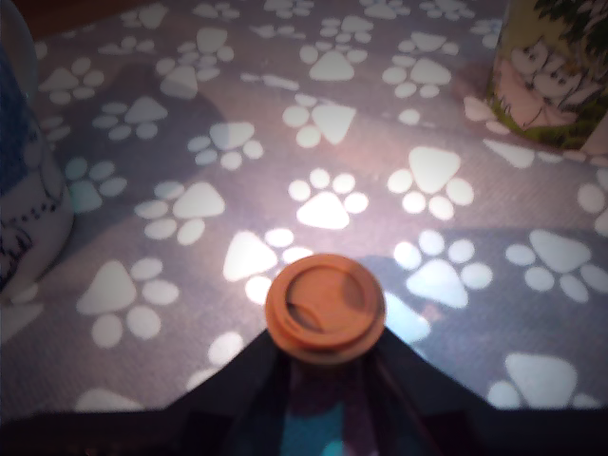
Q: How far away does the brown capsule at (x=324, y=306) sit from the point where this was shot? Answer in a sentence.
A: By my estimate, the brown capsule at (x=324, y=306) is 10.4 cm from the camera.
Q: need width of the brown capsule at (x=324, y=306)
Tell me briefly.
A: For the brown capsule at (x=324, y=306), the width is 2.9 cm.
